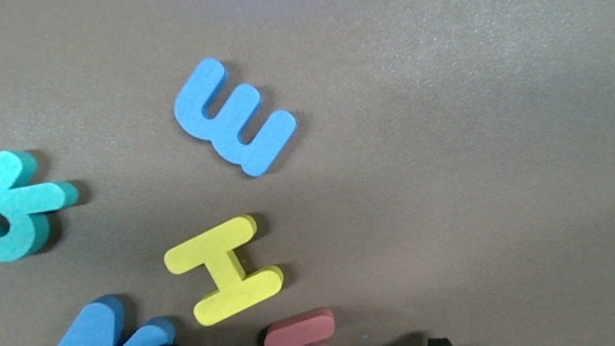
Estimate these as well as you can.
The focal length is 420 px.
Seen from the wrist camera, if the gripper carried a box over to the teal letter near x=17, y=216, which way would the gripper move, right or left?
Left
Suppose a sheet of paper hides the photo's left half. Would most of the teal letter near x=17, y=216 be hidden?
Yes
